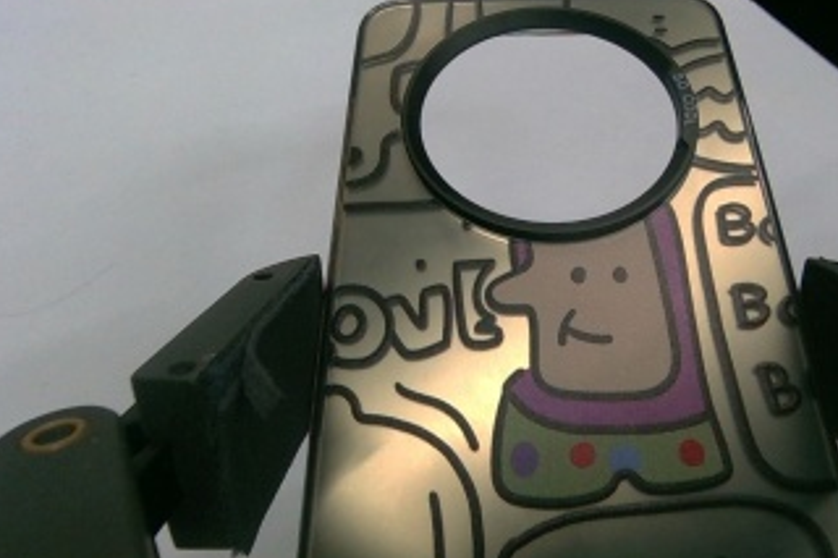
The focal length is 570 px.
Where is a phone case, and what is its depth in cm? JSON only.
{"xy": [572, 444], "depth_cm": 7.9}
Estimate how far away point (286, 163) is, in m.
0.20
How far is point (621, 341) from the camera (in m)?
0.09
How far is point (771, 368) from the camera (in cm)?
8.2
